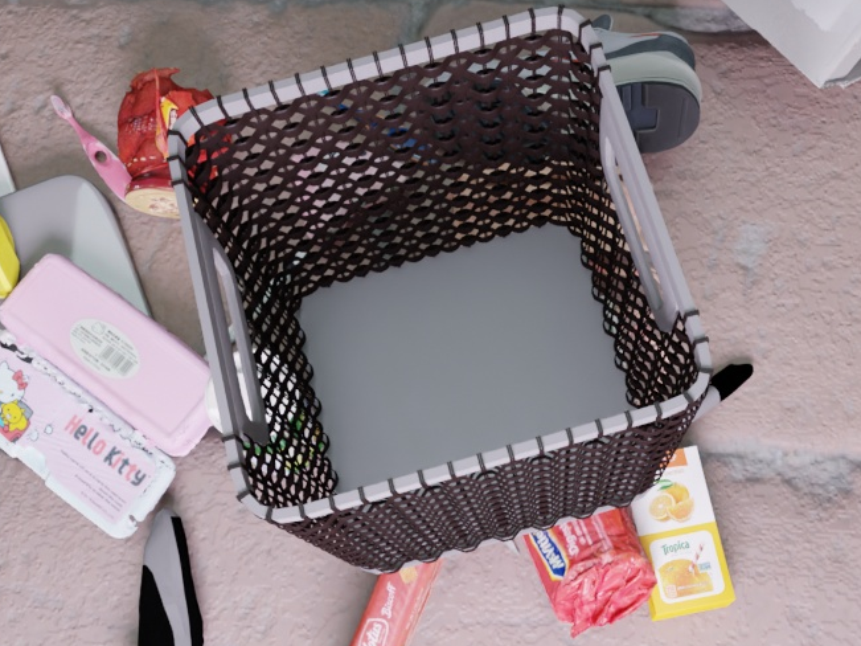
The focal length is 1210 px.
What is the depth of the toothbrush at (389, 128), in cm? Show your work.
Edge pixels: (316, 118), (451, 109)
Physical size across the line of sight ≈ 11.5 cm
Size in the image = √((451 − 316)² + (118 − 109)²) = 135 px
Distance from the camera = focal length × physical size ÷ size in the image = 1210 × 11.5 ÷ 135 = 103.1 cm
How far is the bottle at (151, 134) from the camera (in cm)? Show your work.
Edge pixels: (173, 67), (132, 208)
Physical size across the line of sight ≈ 12.0 cm
Size in the image = √((173 − 132)² + (208 − 67)²) = 147 px
Distance from the camera = focal length × physical size ÷ size in the image = 1210 × 12.0 ÷ 147 = 98.8 cm
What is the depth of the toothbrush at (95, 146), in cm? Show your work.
Edge pixels: (53, 94), (127, 193)
Physical size across the line of sight ≈ 10.6 cm
Size in the image = √((127 − 53)² + (193 − 94)²) = 124 px
Distance from the camera = focal length × physical size ÷ size in the image = 1210 × 10.6 ÷ 124 = 103.4 cm
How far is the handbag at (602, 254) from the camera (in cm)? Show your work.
Edge pixels: (448, 168), (692, 372)
Physical size across the line of sight ≈ 25.3 cm
Size in the image = √((692 − 448)² + (372 − 168)²) = 318 px
Distance from the camera = focal length × physical size ÷ size in the image = 1210 × 25.3 ÷ 318 = 96.3 cm
